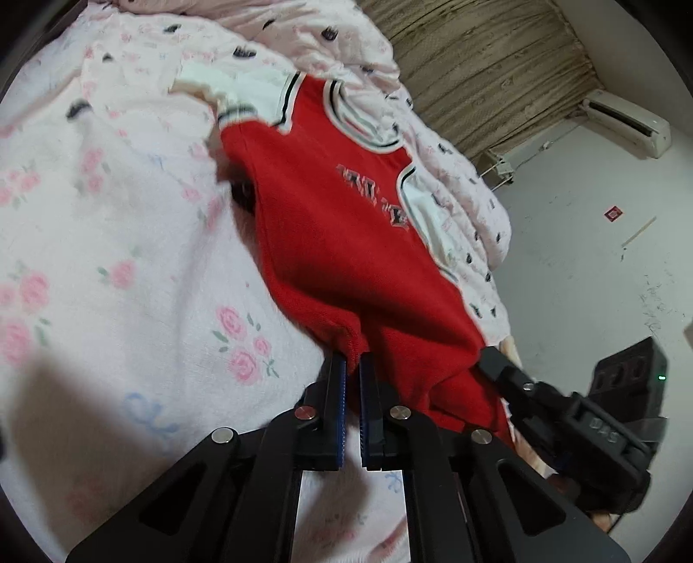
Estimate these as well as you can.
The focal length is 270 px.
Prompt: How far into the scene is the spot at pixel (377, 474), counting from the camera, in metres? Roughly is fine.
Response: 0.11 metres

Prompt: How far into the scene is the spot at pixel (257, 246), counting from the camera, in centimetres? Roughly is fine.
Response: 12 centimetres

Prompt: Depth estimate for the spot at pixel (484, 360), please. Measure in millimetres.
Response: 145 millimetres

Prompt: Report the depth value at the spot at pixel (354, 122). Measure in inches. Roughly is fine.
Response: 12 inches

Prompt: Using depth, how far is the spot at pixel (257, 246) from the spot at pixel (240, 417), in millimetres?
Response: 76 millimetres

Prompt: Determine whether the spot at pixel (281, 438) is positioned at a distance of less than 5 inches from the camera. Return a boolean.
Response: true

